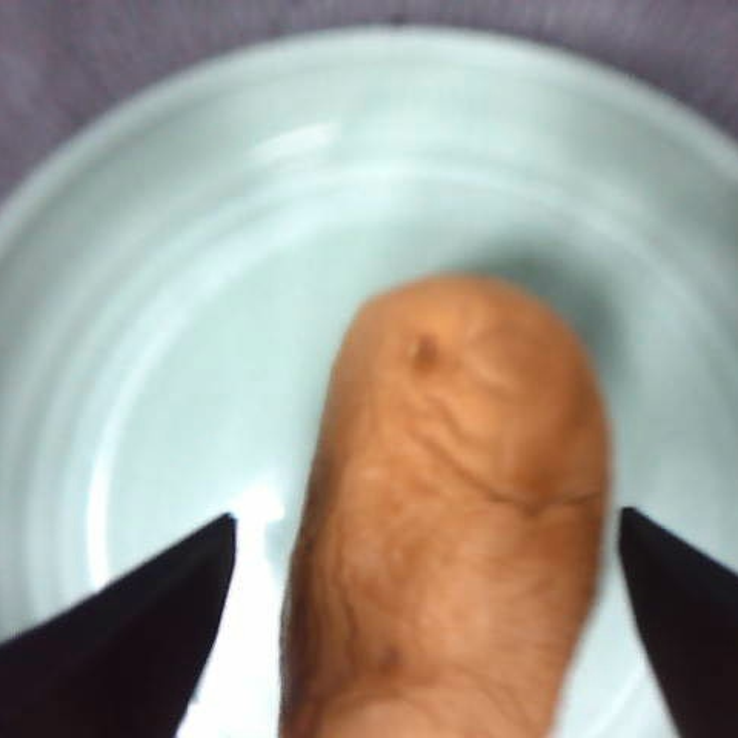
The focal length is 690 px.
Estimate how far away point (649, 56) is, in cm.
15.2
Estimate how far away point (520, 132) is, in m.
0.137
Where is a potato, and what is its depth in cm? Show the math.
Location: (448, 554)
Edge pixels: (307, 496), (600, 538)
Apparent size = √((600 − 307)² + (538 − 496)²) = 296 px
True size ≈ 4.6 cm
Depth = focal length × true size / apparent size = 690 × 4.6 / 296 = 10.7 cm
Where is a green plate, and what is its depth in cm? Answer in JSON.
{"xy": [136, 329], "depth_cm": 14.8}
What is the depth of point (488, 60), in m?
0.130
